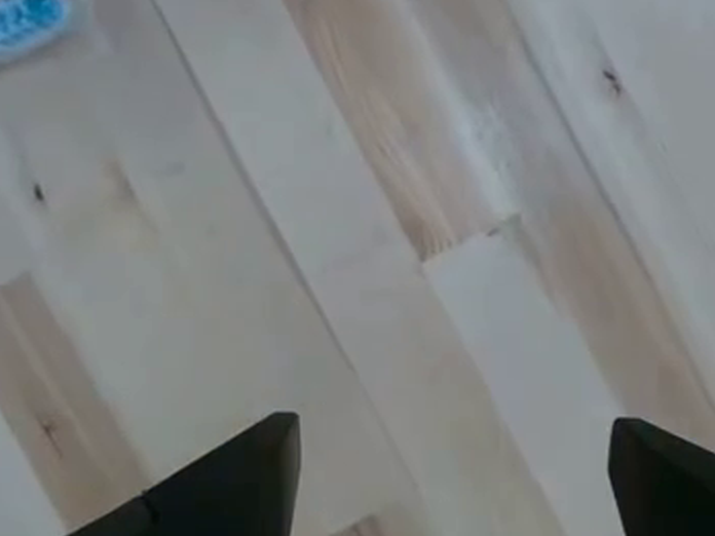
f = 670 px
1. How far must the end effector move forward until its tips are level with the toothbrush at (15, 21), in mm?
178 mm
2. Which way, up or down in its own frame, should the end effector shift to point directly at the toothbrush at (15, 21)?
Up
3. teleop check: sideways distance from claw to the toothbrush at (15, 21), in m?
Left: 0.154 m
